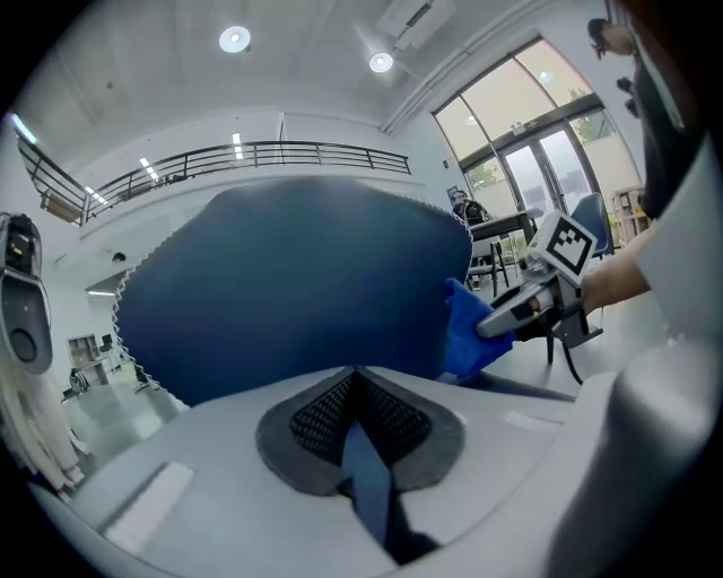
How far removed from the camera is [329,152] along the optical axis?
3.104 meters

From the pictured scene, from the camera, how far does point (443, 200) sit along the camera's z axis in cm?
366.8

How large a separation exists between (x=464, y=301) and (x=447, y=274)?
52 millimetres

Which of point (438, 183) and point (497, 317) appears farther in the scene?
point (438, 183)

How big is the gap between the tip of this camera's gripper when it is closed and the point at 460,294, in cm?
17.3

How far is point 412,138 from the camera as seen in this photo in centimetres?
367.8

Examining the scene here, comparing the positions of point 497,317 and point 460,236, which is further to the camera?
point 460,236

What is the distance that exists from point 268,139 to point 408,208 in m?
6.002

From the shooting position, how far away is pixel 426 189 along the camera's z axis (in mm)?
3955

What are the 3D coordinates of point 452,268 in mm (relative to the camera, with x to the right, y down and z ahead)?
(148, -30, 244)

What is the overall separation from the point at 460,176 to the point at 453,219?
4476 millimetres

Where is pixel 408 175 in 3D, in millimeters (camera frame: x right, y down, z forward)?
(1274, -2796, 3703)

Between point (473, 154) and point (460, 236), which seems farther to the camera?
point (473, 154)

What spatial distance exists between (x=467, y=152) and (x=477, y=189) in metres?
0.919

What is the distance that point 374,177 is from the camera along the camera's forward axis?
10.596ft

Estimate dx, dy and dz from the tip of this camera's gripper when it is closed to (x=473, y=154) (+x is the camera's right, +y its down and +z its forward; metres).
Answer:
(2.638, -3.087, 2.707)

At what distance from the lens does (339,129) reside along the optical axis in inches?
131.00

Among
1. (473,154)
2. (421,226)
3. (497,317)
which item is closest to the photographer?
(497,317)

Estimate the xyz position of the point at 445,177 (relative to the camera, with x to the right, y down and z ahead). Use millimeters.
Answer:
(2129, -2648, 3416)

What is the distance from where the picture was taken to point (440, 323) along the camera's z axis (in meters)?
0.238

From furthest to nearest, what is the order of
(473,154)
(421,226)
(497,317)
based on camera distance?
(473,154) > (421,226) > (497,317)

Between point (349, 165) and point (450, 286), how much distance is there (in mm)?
4103

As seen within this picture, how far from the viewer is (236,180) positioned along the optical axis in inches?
81.68

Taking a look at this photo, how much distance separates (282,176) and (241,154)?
1140 millimetres

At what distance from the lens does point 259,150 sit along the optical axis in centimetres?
238.4
